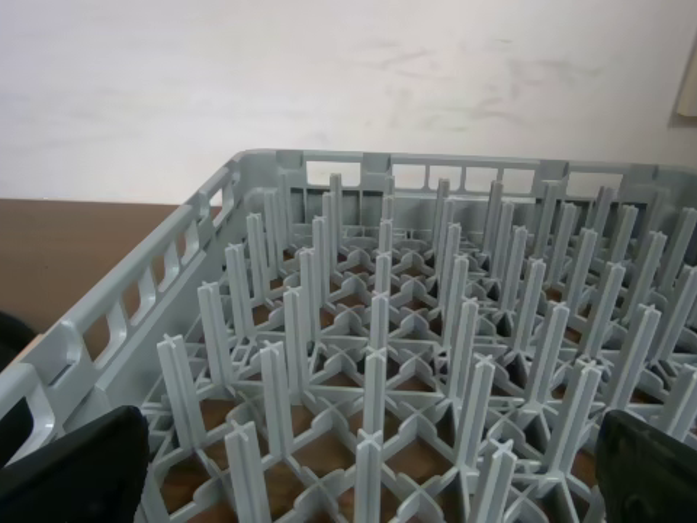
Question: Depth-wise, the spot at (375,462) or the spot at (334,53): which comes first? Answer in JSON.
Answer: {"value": "spot at (375,462)"}

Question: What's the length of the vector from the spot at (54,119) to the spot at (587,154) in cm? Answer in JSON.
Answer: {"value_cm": 67.7}

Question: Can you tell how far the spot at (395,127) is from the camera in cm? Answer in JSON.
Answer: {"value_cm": 58.2}

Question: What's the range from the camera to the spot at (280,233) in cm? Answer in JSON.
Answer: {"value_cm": 48.4}

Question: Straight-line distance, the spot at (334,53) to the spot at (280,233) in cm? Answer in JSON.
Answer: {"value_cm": 22.8}

